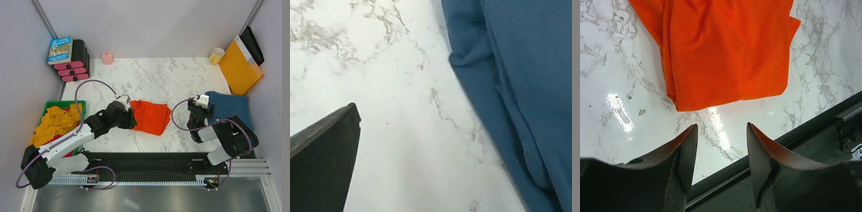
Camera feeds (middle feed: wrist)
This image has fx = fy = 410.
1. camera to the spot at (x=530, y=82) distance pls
Approx. 22.8 centimetres.
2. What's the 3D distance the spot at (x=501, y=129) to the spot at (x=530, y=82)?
Approx. 3.2 centimetres.
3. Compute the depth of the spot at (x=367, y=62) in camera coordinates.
Approx. 25.4 centimetres.
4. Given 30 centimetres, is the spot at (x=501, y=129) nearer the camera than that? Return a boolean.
True
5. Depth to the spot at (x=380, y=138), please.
Approx. 23.2 centimetres.
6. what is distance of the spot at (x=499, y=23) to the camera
Approx. 23.6 centimetres.
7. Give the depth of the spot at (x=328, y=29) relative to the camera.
Approx. 26.3 centimetres.
